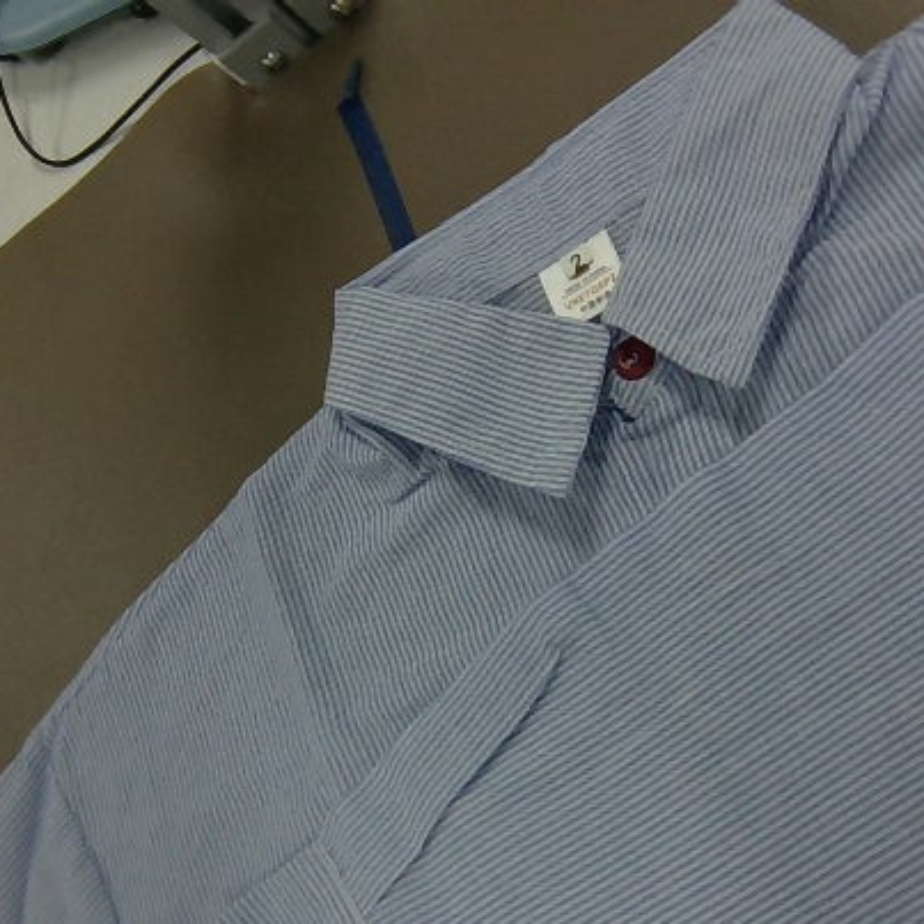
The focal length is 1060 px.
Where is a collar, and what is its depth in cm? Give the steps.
Position in the image: (714, 143)
Opposite edges: (406, 434), (836, 124)
Size in the image = sqrt((836 - 406)^2 + (434 - 124)^2) = 530 px
Physical size: about 15.4 cm
Distance from the camera = focal length * physical size / size in the image = 1060 * 15.4 / 530 = 30.8 cm
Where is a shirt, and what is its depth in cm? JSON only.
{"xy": [776, 711], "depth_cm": 28.3}
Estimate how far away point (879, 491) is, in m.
0.282
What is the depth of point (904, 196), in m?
0.291
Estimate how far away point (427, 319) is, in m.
0.340
